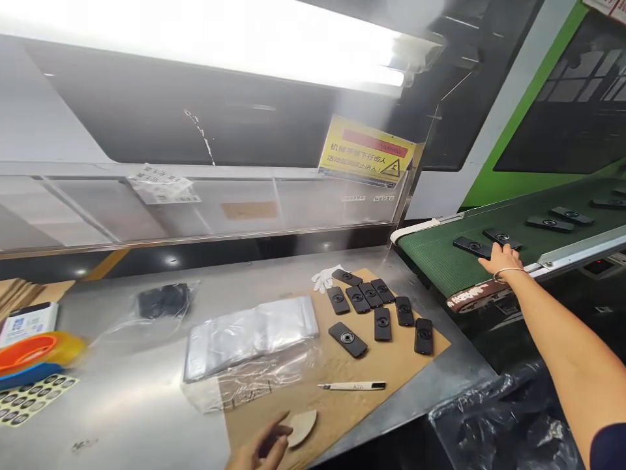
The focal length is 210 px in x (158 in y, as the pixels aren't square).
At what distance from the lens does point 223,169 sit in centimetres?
62.7

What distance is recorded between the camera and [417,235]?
64.2 centimetres

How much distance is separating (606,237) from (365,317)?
0.762 meters

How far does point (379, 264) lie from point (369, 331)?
34.9 cm

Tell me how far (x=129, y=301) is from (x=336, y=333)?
646 millimetres

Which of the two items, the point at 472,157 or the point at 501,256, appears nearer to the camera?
the point at 501,256

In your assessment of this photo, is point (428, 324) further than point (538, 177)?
No

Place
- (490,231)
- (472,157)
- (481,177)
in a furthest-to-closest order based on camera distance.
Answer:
(481,177) → (472,157) → (490,231)

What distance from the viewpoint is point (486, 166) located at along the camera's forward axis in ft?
2.288

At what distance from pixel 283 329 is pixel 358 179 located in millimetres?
635

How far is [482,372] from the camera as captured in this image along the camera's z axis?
1.508 ft

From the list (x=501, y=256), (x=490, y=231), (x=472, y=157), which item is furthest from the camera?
(x=472, y=157)

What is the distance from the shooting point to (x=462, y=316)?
78.1 centimetres

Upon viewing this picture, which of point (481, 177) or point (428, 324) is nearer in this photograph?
point (428, 324)

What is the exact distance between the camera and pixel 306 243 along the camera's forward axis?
1559 millimetres

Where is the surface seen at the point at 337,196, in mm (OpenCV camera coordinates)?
(89, -177, 723)

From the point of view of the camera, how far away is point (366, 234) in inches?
60.19

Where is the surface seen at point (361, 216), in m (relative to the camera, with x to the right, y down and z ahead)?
(0.192, -0.096, 0.808)

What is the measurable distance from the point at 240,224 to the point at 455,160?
0.848 m

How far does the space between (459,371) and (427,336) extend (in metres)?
0.128

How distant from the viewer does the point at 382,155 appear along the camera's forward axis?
61.4 cm

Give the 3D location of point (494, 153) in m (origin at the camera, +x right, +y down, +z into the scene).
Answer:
(0.714, -0.437, 0.661)

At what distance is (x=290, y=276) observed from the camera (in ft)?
2.748
